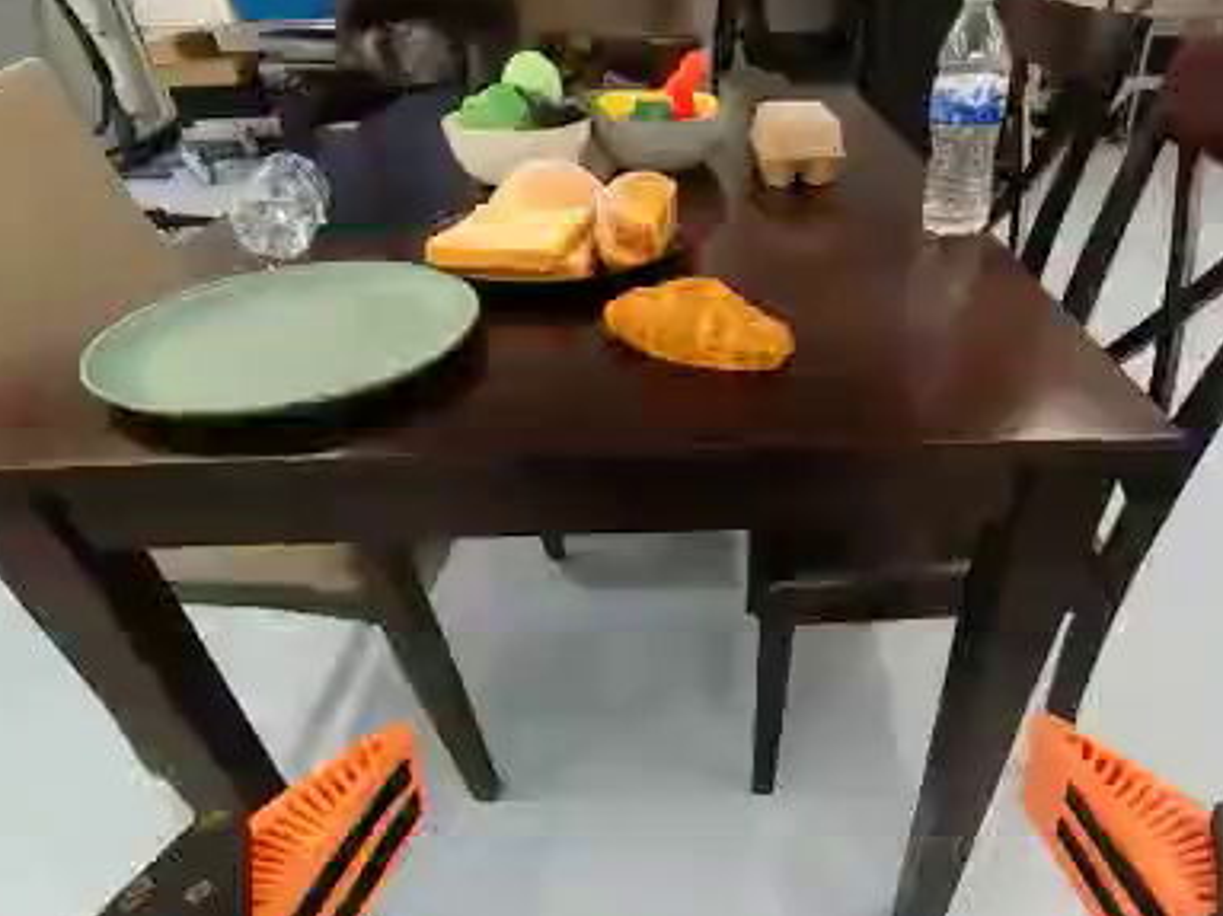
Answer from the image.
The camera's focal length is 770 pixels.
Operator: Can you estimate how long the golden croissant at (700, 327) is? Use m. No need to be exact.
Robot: That's around 0.13 meters.
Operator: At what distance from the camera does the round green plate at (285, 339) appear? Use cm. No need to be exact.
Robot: 55 centimeters.
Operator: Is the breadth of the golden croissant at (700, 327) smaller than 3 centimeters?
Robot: no
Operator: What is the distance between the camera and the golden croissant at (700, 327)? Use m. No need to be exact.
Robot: The camera is 0.50 meters from the golden croissant at (700, 327).
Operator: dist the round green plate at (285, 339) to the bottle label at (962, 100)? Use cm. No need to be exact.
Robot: My estimate is 59 centimeters.
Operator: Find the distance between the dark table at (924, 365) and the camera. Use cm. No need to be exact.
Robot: 52 centimeters or so.
